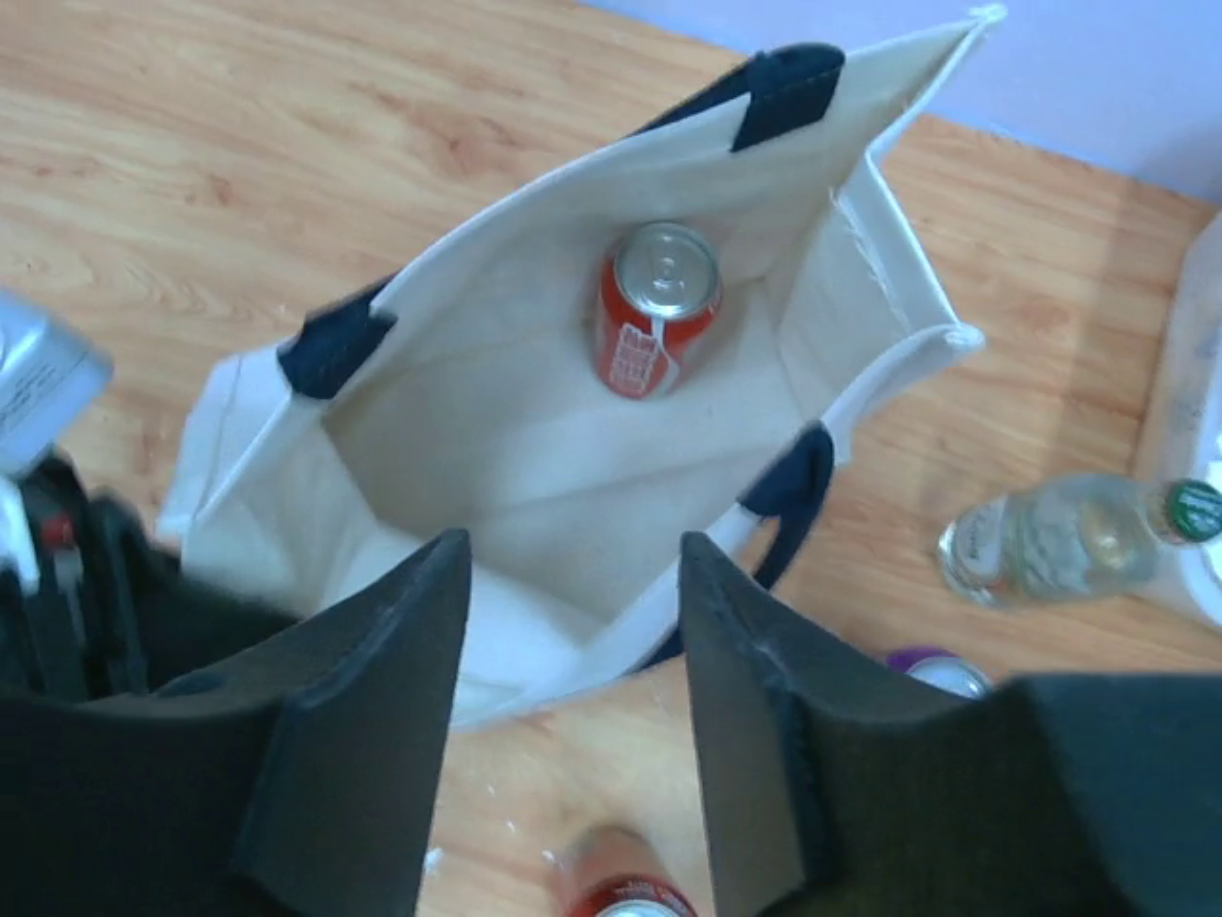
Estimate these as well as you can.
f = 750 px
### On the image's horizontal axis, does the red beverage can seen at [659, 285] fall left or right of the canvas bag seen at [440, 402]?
right

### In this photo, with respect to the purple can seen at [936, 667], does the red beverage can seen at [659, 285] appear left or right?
left

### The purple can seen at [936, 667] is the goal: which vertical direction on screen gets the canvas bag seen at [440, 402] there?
down

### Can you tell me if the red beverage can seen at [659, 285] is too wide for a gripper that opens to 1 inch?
yes

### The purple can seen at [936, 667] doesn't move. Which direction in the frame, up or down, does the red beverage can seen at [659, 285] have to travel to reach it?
down

